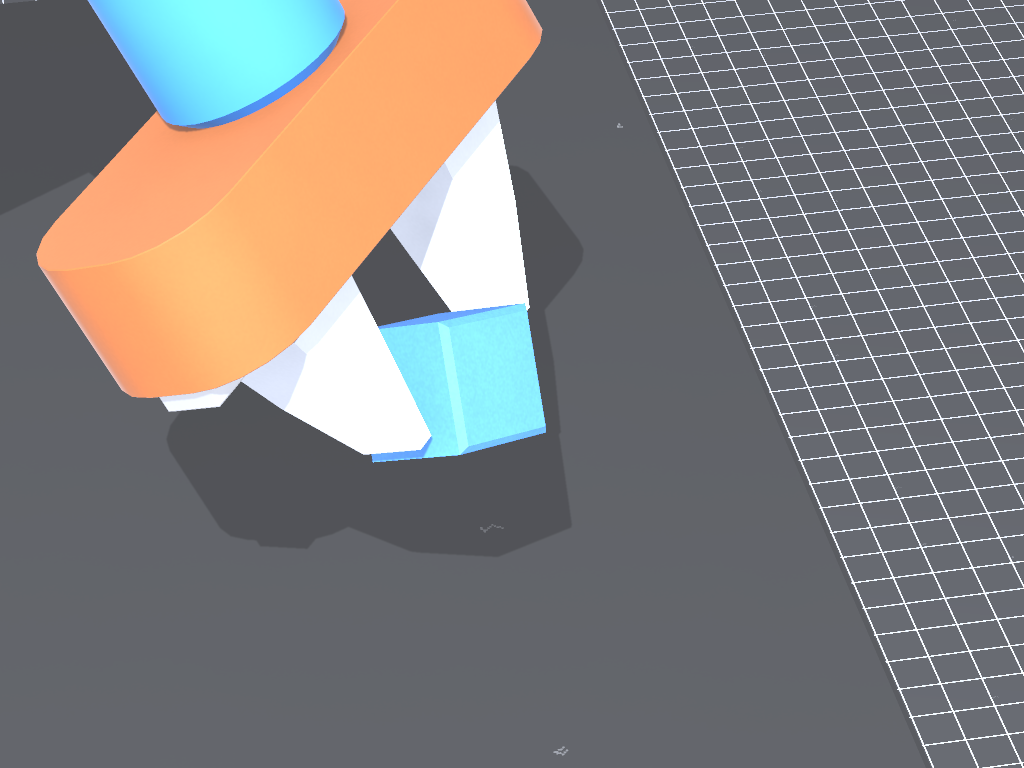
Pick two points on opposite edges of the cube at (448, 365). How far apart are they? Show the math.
Actual size ≈ 2.9 cm
Opposite edges: (442, 313), (460, 454)
Size in the image = √((460 - 442)² + (454 - 313)²) = 142 px
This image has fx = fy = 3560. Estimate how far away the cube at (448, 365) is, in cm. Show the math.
Distance = focal length × actual size / size in the image = 3560 × 2.9 / 142 = 72.7 cm
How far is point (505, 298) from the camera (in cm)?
74.9
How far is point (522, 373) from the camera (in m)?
0.742
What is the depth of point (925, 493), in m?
2.010
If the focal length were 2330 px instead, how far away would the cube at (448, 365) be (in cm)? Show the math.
Distance = focal length × actual size / size in the image = 2330 × 2.9 / 142 = 47.6 cm
